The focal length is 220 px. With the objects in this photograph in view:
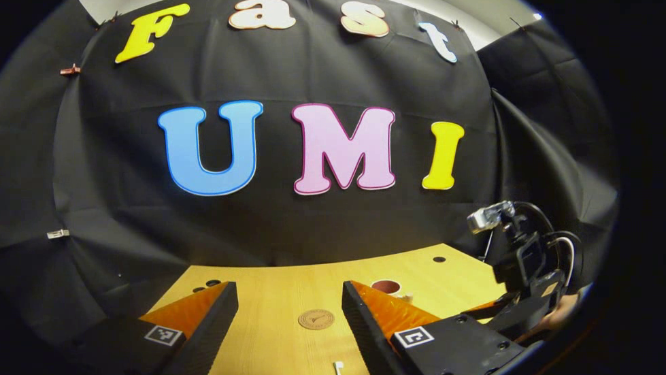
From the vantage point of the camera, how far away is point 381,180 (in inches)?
28.75

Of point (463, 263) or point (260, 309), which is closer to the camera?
point (260, 309)

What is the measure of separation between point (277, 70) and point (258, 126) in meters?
0.22

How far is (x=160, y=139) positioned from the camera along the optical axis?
49.8cm

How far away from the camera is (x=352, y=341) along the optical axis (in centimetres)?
36.9

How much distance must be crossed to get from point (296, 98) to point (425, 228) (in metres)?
0.74

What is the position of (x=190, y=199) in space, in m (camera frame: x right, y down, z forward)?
(-0.441, 0.041, 0.574)

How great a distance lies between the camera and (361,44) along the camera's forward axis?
1.993 feet

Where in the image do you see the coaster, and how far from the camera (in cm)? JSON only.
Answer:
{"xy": [315, 319], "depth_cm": 45.3}

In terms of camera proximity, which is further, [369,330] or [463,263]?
[463,263]

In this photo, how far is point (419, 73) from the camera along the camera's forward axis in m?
0.68

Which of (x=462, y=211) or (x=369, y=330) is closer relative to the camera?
(x=369, y=330)

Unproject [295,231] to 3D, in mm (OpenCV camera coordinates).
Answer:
(-122, 168, 703)

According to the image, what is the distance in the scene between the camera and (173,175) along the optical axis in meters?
0.54

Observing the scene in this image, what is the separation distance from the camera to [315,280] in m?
0.66

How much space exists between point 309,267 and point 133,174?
733 millimetres

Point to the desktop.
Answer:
(266,360)

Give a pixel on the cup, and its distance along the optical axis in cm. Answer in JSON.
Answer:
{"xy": [390, 288], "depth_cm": 48.0}

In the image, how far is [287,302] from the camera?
1.708 ft

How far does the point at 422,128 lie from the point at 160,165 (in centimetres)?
90.1
